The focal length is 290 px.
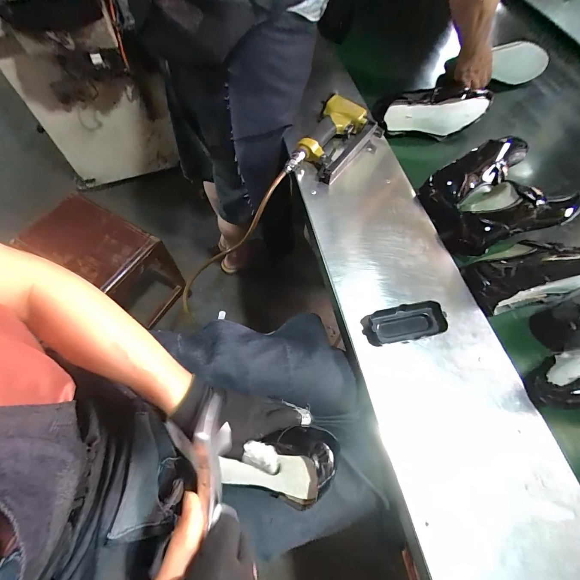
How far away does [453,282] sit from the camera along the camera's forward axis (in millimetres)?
503

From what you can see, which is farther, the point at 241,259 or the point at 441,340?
the point at 241,259

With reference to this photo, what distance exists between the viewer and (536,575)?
0.330 meters

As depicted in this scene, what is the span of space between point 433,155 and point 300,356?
662 millimetres

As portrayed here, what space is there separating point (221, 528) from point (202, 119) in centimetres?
71.9

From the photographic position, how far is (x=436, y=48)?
3.323 ft

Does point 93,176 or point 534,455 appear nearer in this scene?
point 534,455

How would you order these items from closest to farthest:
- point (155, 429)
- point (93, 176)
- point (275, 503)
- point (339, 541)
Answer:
point (275, 503) → point (155, 429) → point (339, 541) → point (93, 176)

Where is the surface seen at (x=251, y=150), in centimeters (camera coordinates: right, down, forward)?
(-8.4, -30.5, 64.4)

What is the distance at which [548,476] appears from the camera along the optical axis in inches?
14.69

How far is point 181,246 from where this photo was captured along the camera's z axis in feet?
4.649

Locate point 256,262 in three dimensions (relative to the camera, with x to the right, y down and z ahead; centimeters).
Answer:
(-13.3, -11.0, 117.4)

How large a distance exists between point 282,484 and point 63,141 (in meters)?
1.560

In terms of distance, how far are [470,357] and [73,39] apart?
4.083ft

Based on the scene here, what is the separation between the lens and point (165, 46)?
0.529m

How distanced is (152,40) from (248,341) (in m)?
0.578

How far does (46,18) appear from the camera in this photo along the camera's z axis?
31.39 inches

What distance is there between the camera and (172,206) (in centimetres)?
141.4

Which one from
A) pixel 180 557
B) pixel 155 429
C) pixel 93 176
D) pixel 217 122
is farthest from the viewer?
pixel 93 176

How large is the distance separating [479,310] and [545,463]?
214mm

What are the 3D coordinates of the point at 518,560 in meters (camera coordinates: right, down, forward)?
(0.262, 0.310, 0.338)

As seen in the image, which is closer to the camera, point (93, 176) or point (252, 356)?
point (252, 356)

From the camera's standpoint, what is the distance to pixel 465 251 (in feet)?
1.812
